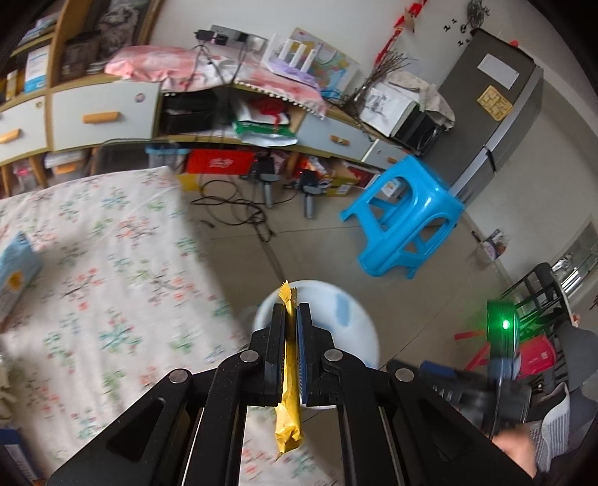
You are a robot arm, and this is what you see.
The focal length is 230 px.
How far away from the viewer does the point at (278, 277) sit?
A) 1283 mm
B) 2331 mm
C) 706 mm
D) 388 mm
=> C
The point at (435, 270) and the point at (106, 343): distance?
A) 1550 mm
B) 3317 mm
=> A
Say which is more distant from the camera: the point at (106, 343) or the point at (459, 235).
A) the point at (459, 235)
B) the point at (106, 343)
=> A
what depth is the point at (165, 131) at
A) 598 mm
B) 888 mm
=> A
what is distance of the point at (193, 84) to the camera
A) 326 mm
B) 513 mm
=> B
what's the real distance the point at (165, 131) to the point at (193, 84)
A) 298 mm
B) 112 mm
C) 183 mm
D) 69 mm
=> C
